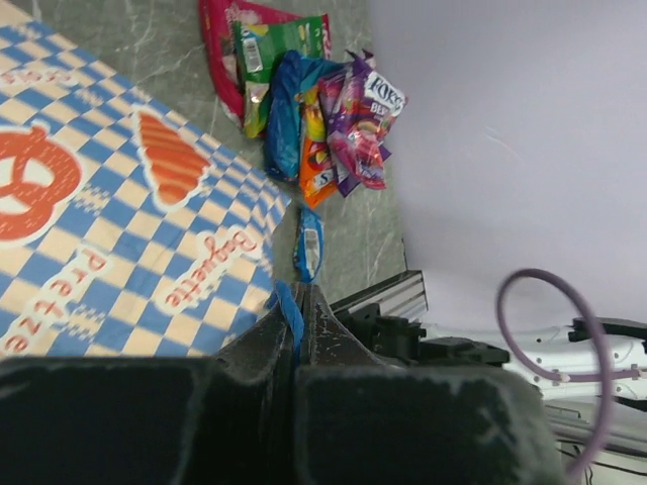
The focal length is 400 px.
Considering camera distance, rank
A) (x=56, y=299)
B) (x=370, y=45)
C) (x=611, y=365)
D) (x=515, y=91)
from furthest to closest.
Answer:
(x=370, y=45) → (x=515, y=91) → (x=611, y=365) → (x=56, y=299)

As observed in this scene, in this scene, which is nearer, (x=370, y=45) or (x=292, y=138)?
(x=292, y=138)

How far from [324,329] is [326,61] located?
0.510 m

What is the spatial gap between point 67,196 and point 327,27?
557mm

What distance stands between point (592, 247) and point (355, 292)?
41.4 centimetres

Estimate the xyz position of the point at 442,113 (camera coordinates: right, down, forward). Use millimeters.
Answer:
(240, -264, 790)

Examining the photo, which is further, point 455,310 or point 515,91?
point 455,310

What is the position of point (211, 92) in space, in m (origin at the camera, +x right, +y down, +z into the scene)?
(-0.142, -0.197, 0.507)

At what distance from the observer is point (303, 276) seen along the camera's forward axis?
594 millimetres

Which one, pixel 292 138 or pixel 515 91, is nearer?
pixel 292 138

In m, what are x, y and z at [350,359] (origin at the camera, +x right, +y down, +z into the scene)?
(0.006, 0.024, 0.082)

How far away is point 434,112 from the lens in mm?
800

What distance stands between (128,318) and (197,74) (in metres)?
0.410

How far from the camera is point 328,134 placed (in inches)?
19.90

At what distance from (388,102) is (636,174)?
0.422 meters

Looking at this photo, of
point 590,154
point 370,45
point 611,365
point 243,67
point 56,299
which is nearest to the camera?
point 56,299

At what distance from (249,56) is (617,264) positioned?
0.661 m

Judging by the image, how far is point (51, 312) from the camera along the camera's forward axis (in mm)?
161

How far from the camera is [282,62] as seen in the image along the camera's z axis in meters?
0.477

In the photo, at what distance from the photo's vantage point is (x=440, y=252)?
0.852 meters

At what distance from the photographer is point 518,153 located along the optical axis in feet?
2.340

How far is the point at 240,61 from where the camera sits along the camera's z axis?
480 millimetres

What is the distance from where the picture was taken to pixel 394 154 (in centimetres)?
87.5
